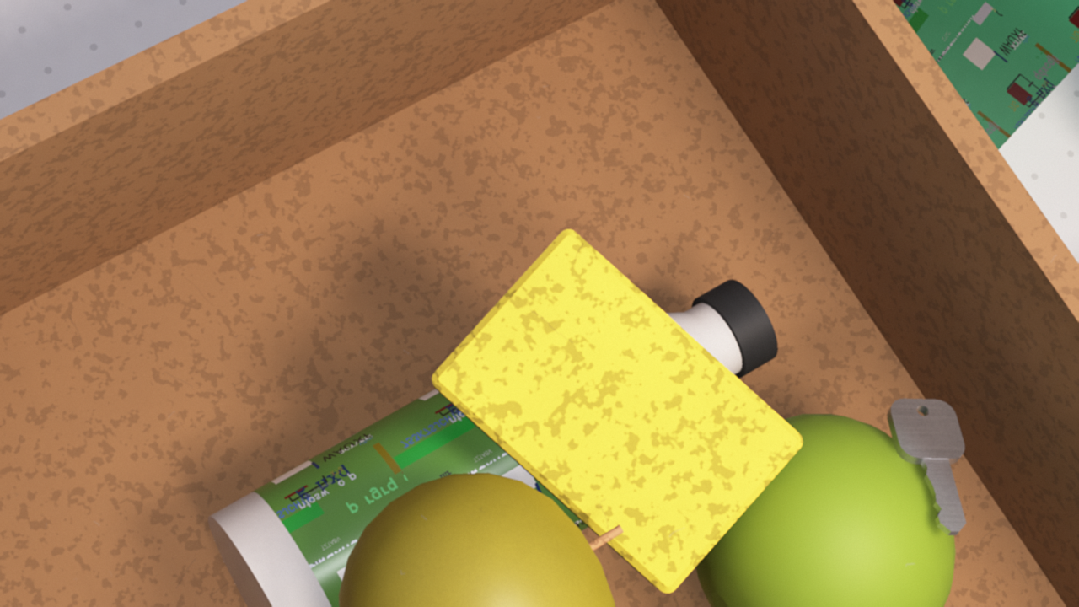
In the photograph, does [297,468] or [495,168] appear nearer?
[297,468]

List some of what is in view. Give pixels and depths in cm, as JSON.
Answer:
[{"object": "sponge", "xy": [617, 410], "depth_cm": 59.0}]

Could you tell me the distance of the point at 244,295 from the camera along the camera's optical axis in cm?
68.3

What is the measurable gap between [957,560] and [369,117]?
0.250m

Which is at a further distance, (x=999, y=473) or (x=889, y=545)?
(x=999, y=473)

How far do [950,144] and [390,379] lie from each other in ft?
0.657

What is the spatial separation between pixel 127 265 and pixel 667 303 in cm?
18.3

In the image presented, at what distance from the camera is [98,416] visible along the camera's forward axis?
663mm

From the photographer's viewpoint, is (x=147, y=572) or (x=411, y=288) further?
(x=411, y=288)

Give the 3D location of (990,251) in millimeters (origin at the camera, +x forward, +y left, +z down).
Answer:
(621, -137, -16)

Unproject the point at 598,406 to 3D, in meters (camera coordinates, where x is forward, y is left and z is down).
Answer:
(0.590, -0.017, 0.030)

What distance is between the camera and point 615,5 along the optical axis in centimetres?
73.9

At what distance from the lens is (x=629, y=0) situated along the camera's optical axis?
74.1 cm

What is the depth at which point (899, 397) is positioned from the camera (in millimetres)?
707

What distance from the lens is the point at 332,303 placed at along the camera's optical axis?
687 millimetres

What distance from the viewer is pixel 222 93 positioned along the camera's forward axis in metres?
0.609

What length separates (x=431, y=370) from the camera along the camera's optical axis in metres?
0.685

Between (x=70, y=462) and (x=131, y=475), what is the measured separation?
20mm
